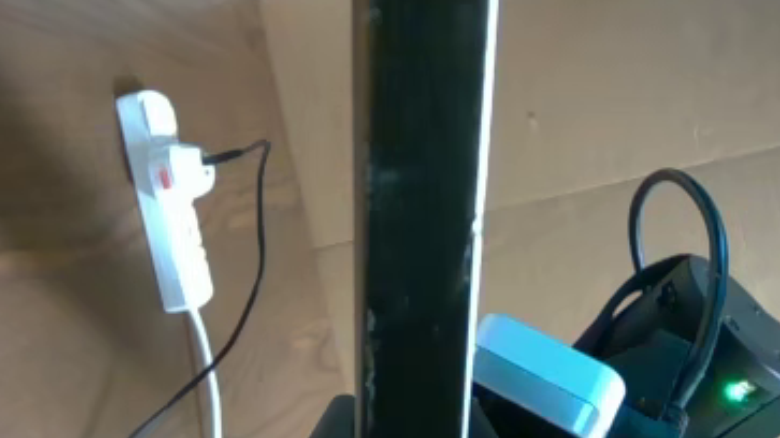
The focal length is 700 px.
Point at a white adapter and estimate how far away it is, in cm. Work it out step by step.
Position in the image: (172, 174)
Endpoints: (152, 90), (204, 303)
Span in the image = sqrt((204 - 152)**2 + (303 - 90)**2) = 219 px
True span ~ 20.7 cm
Distance from the camera = focal length * true span / span in the image = 700 * 20.7 / 219 = 66.2 cm
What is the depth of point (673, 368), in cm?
24.9
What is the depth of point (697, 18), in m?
0.933
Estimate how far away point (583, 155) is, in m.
0.983
